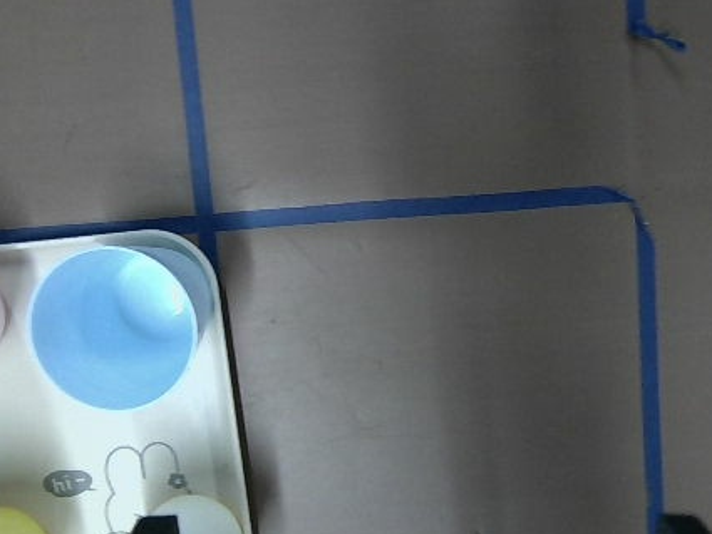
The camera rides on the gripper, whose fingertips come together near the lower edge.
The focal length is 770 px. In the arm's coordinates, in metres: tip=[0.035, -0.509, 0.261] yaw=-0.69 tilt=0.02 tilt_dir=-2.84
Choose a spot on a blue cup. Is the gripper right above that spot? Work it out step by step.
Blue cup: pixel (119, 315)
Where the gripper would land: (394, 296)
Error right in the image ≈ -0.142 m
Error up in the image ≈ -0.004 m
Image right, in the arm's axes = (cos(yaw), sin(yaw)) = (cos(-0.69), sin(-0.69)) = (0.771, -0.637)
Image up, in the arm's axes = (-sin(yaw), cos(yaw)) = (0.637, 0.771)
Move = error right * image right + error up * image up = -0.142 * (0.771, -0.637) + (-0.004) * (0.637, 0.771) = (-0.112, 0.087) m
New position = tip + move = (0.035, -0.509) + (-0.112, 0.087) = (-0.077, -0.422) m
Distance to move = sqrt((-0.112)^2 + 0.087^2) = 0.142 m
Lined up (within 0.02 m)? 0.142 >= 0.02, so no
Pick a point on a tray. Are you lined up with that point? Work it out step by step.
Tray: pixel (4, 441)
Where the gripper would land: (394, 296)
Error right in the image ≈ -0.217 m
Error up in the image ≈ -0.079 m
Image right, in the arm's axes = (cos(yaw), sin(yaw)) = (cos(-0.69), sin(-0.69)) = (0.771, -0.637)
Image up, in the arm's axes = (-sin(yaw), cos(yaw)) = (0.637, 0.771)
Move = error right * image right + error up * image up = -0.217 * (0.771, -0.637) + (-0.079) * (0.637, 0.771) = (-0.218, 0.077) m
New position = tip + move = (0.035, -0.509) + (-0.218, 0.077) = (-0.183, -0.432) m
Distance to move = sqrt((-0.218)^2 + 0.077^2) = 0.231 m
Lined up (within 0.02 m)? 0.231 >= 0.02, so no
